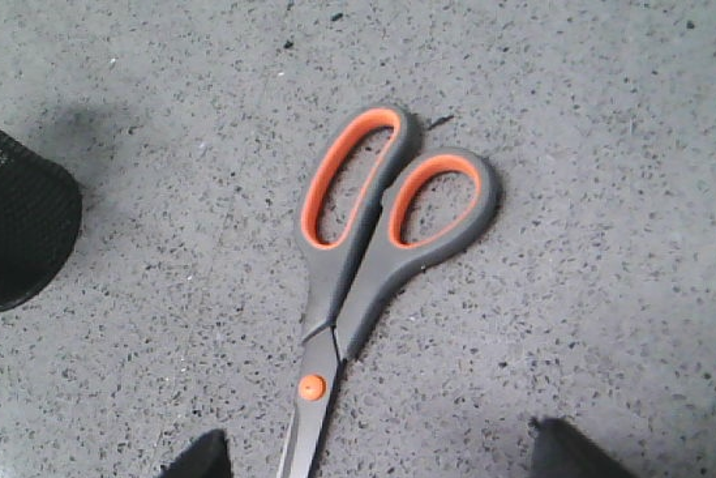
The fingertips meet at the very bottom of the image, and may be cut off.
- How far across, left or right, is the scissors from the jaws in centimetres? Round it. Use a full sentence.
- With respect to the gripper tips, the lateral displacement of the scissors is 1 centimetre left.
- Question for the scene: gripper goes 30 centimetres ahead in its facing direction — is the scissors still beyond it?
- Nope.
